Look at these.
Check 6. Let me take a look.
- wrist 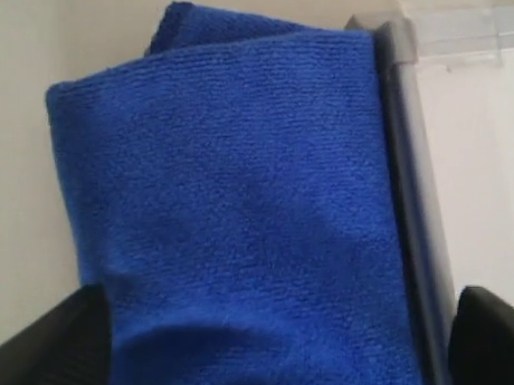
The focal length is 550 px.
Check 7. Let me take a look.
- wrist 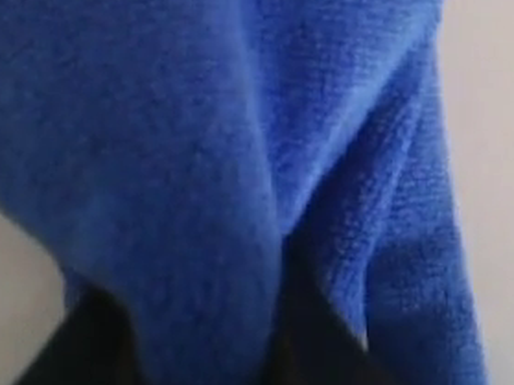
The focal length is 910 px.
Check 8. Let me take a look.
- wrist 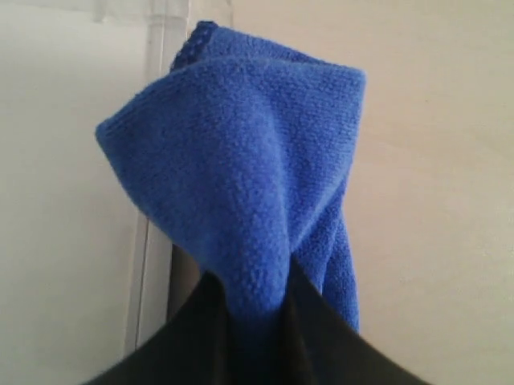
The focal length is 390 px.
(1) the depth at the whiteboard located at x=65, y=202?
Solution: The depth is 15.3 cm.
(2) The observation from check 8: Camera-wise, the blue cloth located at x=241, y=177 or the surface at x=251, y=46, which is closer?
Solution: Closer: the blue cloth located at x=241, y=177
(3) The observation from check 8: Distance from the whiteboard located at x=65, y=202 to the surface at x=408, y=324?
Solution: Best guess: 15.1 cm.
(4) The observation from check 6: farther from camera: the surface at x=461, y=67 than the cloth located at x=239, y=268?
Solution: Yes.
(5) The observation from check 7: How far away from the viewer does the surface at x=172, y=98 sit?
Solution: It's about 9.3 cm away.
